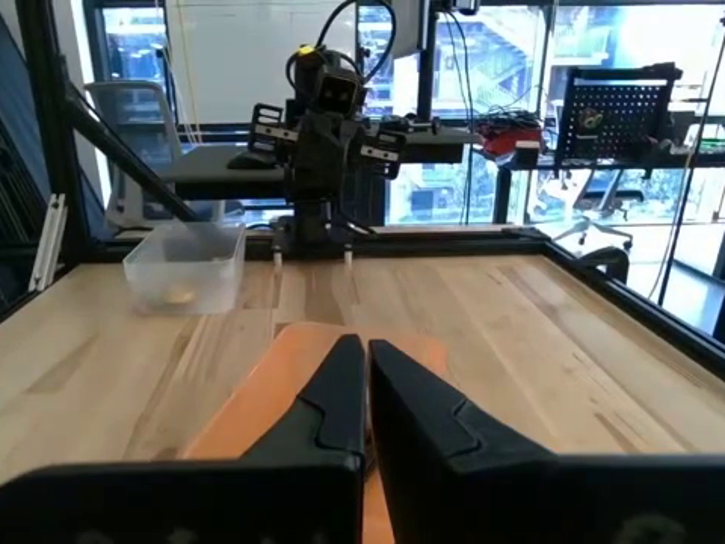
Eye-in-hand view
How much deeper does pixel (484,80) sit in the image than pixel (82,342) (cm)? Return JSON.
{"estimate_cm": 307.5}

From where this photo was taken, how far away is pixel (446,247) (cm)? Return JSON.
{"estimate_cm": 78.6}

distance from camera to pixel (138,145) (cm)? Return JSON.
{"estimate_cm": 220.9}

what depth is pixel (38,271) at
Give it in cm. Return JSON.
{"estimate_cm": 64.0}

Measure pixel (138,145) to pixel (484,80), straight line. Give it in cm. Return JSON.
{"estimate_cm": 248.0}

